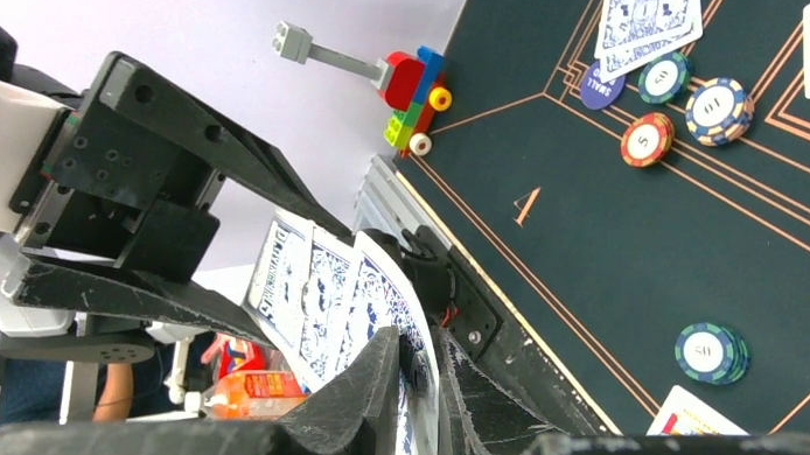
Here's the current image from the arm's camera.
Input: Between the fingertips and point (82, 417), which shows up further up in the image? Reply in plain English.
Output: In the image, the fingertips appear further up.
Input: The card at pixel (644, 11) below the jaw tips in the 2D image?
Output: No.
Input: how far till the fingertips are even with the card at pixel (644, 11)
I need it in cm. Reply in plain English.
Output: 37.0 cm forward.
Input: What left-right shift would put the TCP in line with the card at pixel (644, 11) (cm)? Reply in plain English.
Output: Probably 19.4 cm to the right.
